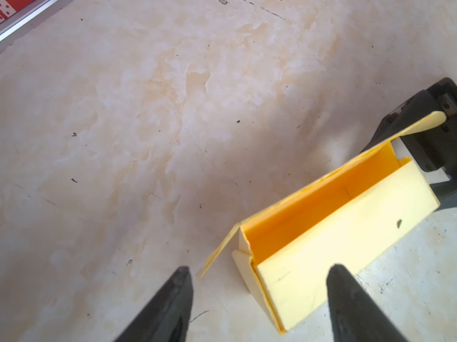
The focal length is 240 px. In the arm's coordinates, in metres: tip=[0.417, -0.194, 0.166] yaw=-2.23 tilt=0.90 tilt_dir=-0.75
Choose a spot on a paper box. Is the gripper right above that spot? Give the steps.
Paper box: pixel (338, 222)
Going straight down, the gripper lands at: (248, 274)
Gap right in the picture ≈ 0.059 m
Gap up in the picture ≈ 0.028 m
Picture right, in the arm's axes = (cos(yaw), sin(yaw)) = (cos(-2.23), sin(-2.23)) = (-0.612, -0.790)
Picture up, in the arm's axes = (-sin(yaw), cos(yaw)) = (0.790, -0.612)
Move = gap right * picture right + gap up * picture up = 0.059 * (-0.612, -0.790) + 0.028 * (0.790, -0.612) = (-0.014, -0.064) m
New position = tip + move = (0.417, -0.194) + (-0.014, -0.064) = (0.403, -0.258) m
Distance to move = sqrt((-0.014)^2 + (-0.064)^2) = 0.066 m
Lined up (within 0.02 m)? 0.066 >= 0.02, so no
